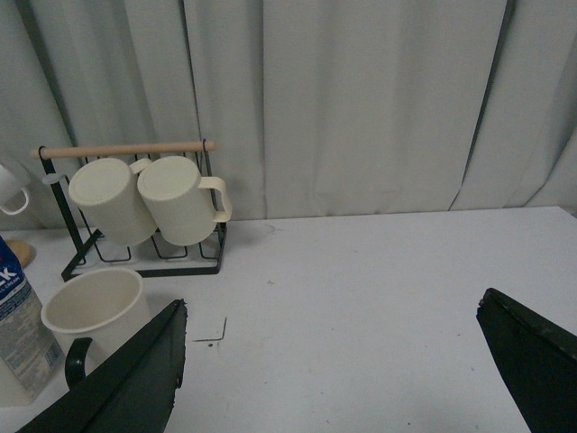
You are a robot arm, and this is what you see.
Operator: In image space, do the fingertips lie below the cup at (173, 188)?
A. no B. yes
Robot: B
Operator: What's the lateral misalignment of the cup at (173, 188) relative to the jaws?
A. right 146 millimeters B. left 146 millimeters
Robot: B
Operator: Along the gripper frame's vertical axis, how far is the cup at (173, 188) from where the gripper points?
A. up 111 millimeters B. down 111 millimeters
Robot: B
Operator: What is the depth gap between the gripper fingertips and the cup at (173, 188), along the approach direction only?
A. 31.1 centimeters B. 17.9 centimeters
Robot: A
